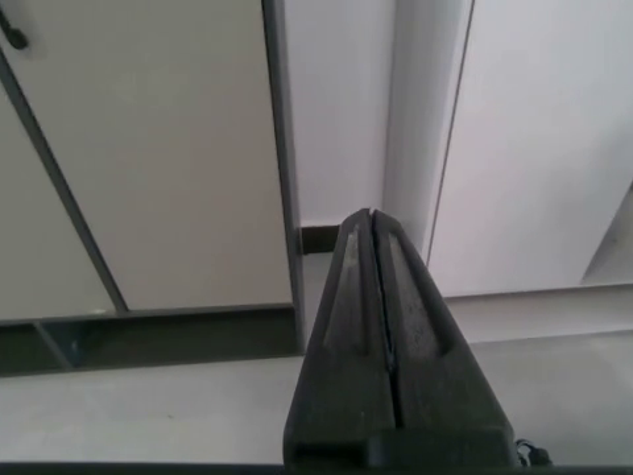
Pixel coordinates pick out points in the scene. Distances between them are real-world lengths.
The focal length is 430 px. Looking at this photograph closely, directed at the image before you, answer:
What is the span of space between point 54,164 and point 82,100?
59mm

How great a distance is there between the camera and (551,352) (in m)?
0.500

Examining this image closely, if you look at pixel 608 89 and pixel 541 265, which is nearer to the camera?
pixel 608 89

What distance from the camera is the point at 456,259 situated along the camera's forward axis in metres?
0.411

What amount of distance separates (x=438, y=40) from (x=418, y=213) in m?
0.154

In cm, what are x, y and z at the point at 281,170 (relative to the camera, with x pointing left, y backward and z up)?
(2.7, -34.1, 5.2)

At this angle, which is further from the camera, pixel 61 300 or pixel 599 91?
pixel 61 300

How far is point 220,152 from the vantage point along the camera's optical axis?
32.7 cm

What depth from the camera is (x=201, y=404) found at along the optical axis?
47.1 centimetres

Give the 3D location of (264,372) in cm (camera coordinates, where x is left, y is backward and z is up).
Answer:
(6.0, -49.7, -15.7)

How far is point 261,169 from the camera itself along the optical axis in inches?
13.32

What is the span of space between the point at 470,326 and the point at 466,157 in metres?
0.248

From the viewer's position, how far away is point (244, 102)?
0.990 feet

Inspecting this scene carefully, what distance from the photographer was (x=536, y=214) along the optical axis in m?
0.375

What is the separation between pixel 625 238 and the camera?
500mm

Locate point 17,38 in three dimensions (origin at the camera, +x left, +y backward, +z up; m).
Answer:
(0.180, -0.267, 0.120)

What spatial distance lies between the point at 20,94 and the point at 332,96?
0.304 metres

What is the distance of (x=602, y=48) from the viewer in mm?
282

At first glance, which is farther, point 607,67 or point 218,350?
point 218,350

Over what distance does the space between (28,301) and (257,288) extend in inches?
8.57

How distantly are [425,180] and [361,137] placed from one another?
0.180m
